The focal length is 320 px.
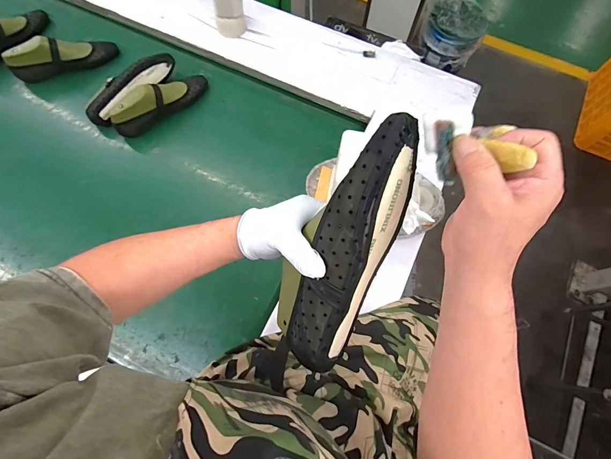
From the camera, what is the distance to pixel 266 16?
3.346 feet

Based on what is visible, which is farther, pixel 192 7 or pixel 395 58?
pixel 192 7

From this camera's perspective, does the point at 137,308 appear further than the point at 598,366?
No

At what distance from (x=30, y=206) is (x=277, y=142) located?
2.182ft

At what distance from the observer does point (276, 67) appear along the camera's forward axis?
3.201 ft

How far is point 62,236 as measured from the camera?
799mm

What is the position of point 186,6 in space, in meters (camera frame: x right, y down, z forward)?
(-0.392, -0.736, 1.054)

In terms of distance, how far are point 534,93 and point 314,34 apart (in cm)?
165.9

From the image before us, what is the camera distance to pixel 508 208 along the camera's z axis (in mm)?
235

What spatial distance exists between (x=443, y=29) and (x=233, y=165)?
4.566ft

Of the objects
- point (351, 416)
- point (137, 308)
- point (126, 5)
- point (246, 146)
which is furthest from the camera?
point (126, 5)

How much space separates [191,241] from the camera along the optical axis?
1.209 ft

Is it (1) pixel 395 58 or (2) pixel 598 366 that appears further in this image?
(2) pixel 598 366

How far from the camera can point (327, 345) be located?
348 millimetres

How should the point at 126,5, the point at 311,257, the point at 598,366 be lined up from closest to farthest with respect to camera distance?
the point at 311,257
the point at 126,5
the point at 598,366

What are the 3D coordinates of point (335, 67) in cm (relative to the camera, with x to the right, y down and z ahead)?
(9.1, -48.3, 95.4)

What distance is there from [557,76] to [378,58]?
1573 mm

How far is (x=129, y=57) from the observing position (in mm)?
1004

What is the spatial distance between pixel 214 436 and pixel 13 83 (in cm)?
127.4

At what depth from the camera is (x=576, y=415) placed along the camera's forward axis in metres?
1.219

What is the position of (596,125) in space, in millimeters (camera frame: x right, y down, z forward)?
(1507, -540, 1653)

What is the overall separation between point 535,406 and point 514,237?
66.35 inches

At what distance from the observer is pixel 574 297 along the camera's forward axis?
1472mm
